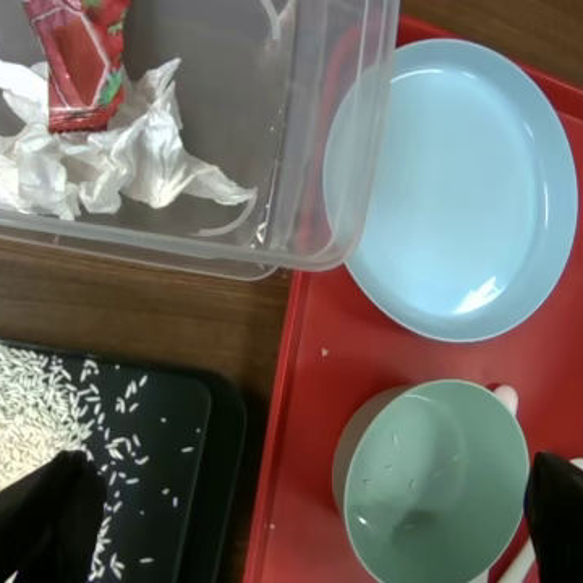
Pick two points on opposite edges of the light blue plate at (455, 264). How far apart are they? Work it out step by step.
Physical size ≈ 18.3 cm
Edge pixels: (439, 339), (504, 59)
Size in the image = √((504 − 439)² + (339 − 59)²) = 287 px
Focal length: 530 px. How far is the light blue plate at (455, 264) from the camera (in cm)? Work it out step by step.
Distance from the camera = focal length × physical size ÷ size in the image = 530 × 18.3 ÷ 287 = 33.8 cm
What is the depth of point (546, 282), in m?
0.356
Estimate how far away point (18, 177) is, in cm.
20.3
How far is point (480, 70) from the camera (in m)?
0.335
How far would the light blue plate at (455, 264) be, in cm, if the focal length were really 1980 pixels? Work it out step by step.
Distance from the camera = focal length × physical size ÷ size in the image = 1980 × 18.3 ÷ 287 = 126.3 cm
